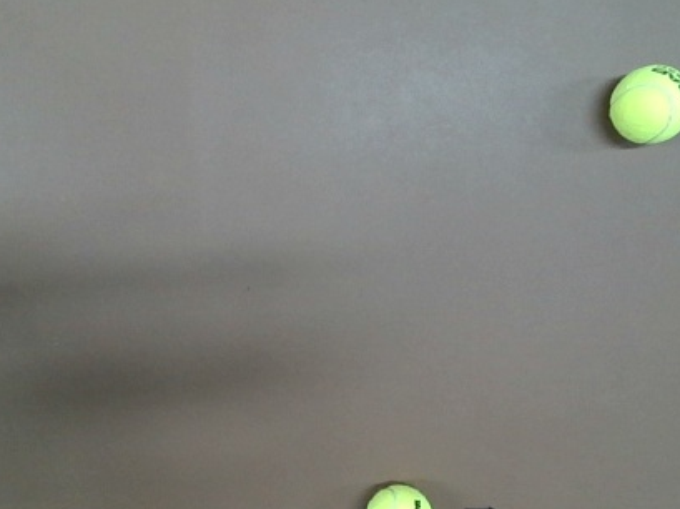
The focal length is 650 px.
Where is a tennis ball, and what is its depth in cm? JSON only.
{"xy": [652, 100], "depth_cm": 54.3}
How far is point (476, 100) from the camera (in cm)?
59.8
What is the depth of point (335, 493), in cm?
67.5
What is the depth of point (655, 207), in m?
0.612
